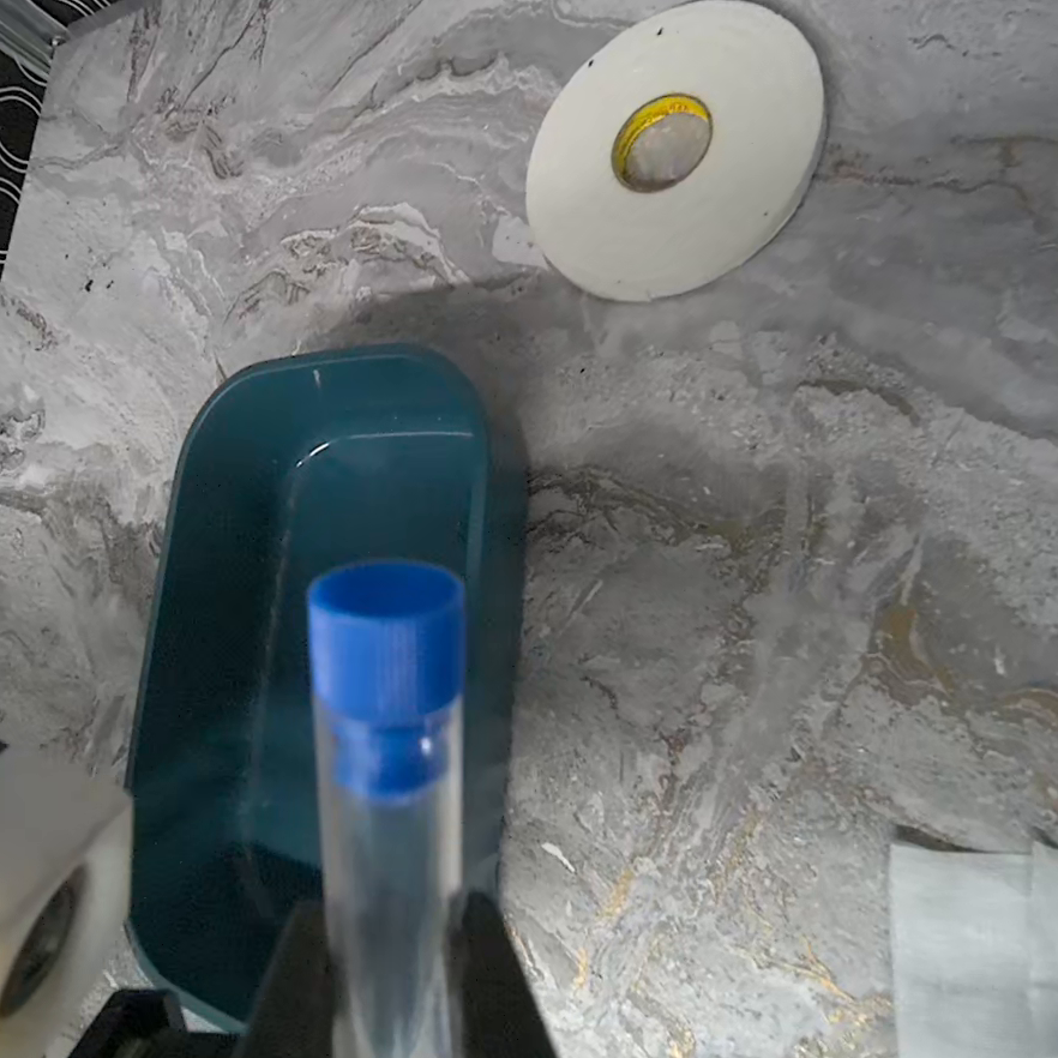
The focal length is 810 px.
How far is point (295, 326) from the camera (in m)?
0.447
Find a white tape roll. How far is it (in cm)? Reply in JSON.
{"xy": [642, 226], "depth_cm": 33.3}
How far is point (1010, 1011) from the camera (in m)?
0.227
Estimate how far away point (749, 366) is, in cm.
30.7
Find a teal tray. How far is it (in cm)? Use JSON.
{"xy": [346, 456], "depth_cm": 40.0}
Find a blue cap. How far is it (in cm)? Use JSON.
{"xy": [386, 611], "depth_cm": 8.1}
